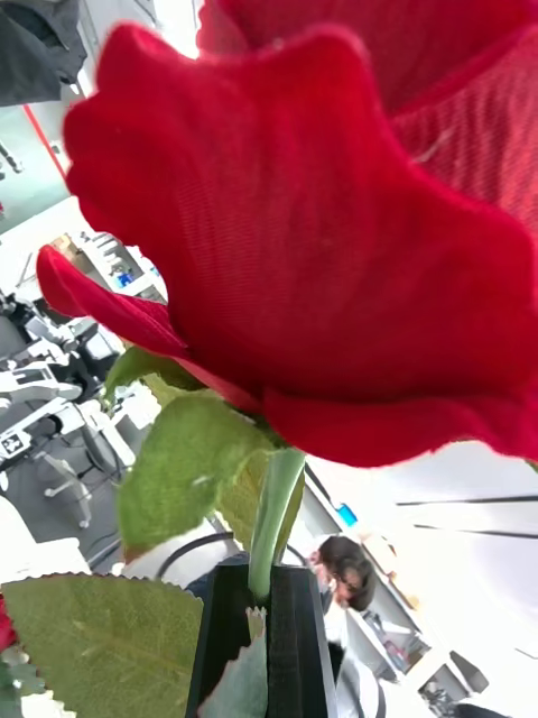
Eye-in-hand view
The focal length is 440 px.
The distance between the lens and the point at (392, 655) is 186.6 in.
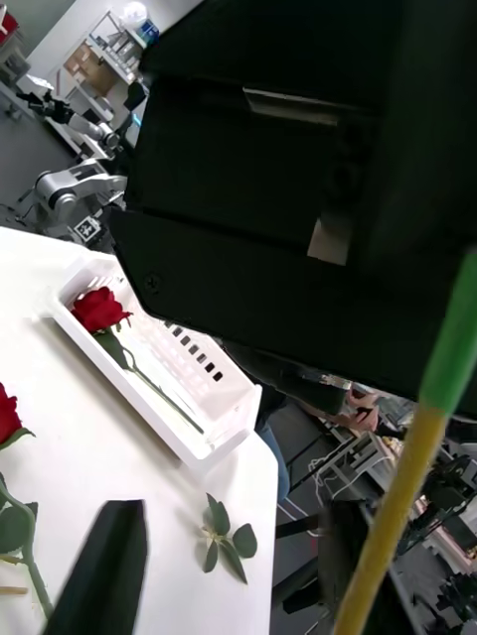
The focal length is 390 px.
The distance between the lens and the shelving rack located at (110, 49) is 188.7 in.
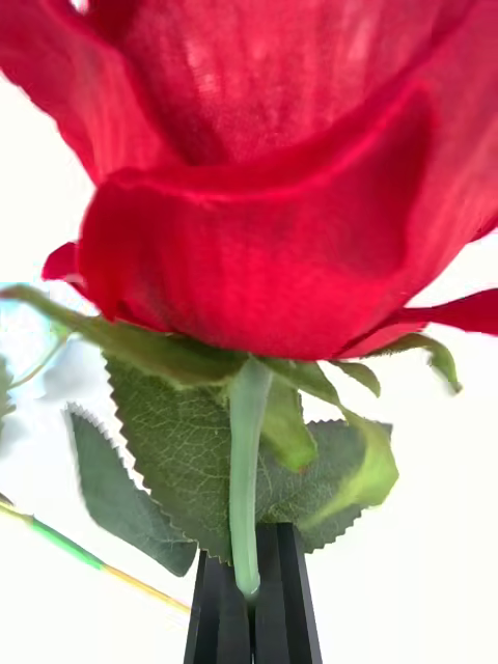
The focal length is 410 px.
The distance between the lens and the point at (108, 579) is 7.2 in.
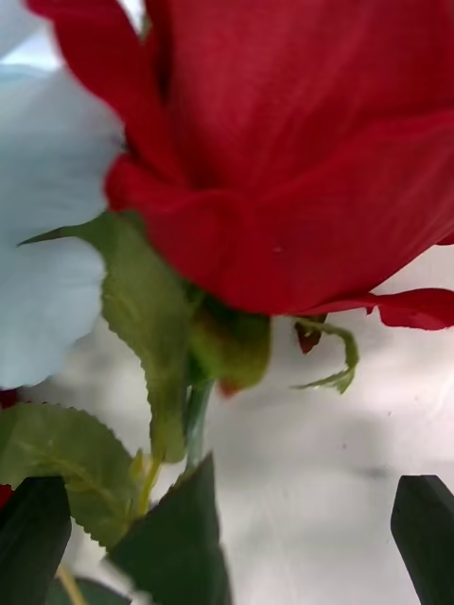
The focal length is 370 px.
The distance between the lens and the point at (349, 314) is 4.2 in.
